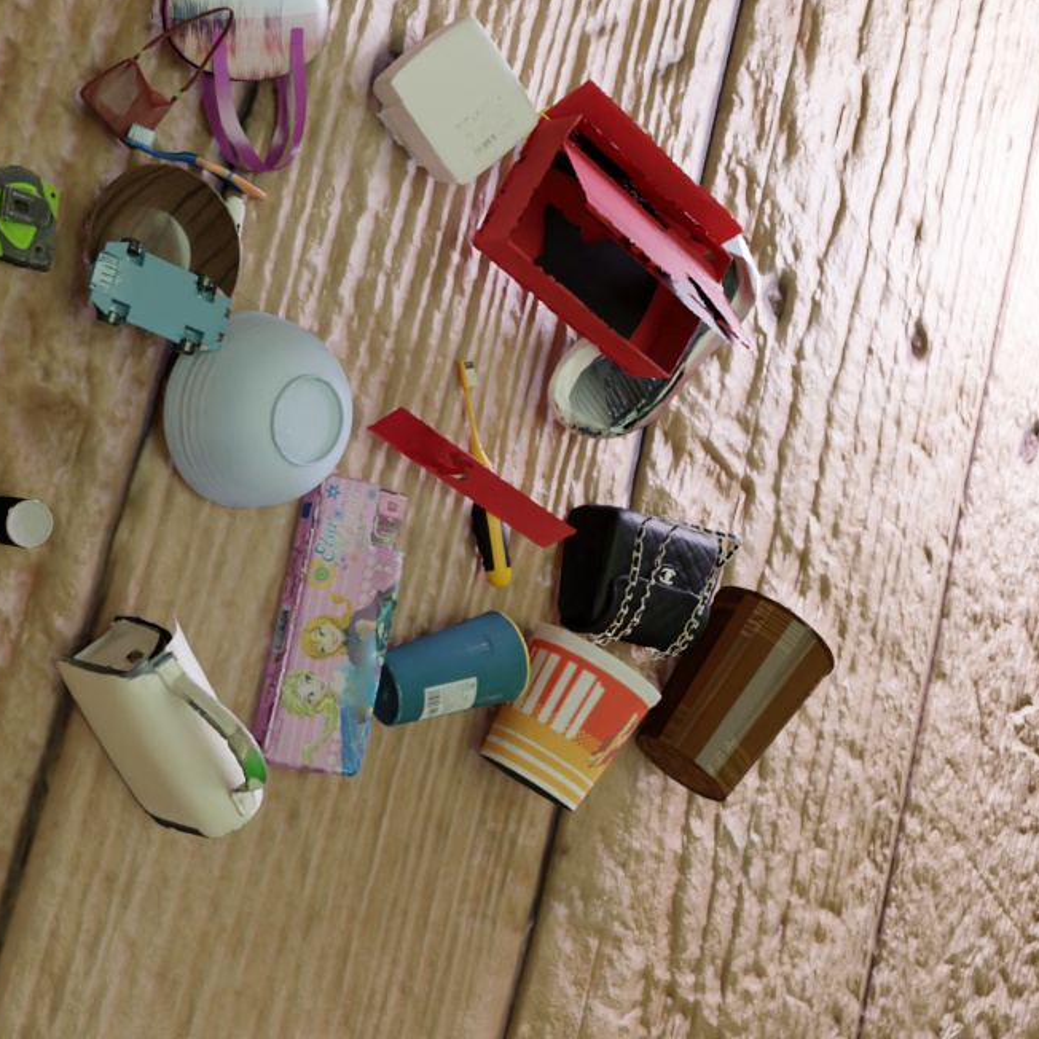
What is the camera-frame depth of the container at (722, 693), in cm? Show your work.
Opposite edges: (789, 609), (672, 779)
Real size across the view ~ 19.6 cm
Size in pixels = sqrt((789 - 672)**2 + (779 - 609)**2) = 206 px
Focal length ~ 1460 px
Depth = focal length * real size / size in pixels = 1460 * 19.6 / 206 = 138.9 cm
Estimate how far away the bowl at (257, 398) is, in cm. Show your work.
Opposite edges: (256, 311), (256, 507)
Real size across the view ~ 14.4 cm
Size in pixels = 507 - 311 = 196 px
Depth = focal length * real size / size in pixels = 1460 * 14.4 / 196 = 107.3 cm
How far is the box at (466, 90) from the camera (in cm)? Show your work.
Opposite edges: (414, 46), (500, 160)
Real size across the view ~ 11.7 cm
Size in pixels = sqrt((500 - 414)**2 + (160 - 46)**2) = 143 px
Depth = focal length * real size / size in pixels = 1460 * 11.7 / 143 = 119.5 cm
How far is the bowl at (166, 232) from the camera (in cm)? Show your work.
Opposite edges: (86, 214), (242, 247)
Real size across the view ~ 11.3 cm
Size in pixels = sqrt((242 - 86)**2 + (247 - 214)**2) = 159 px
Depth = focal length * real size / size in pixels = 1460 * 11.3 / 159 = 103.8 cm
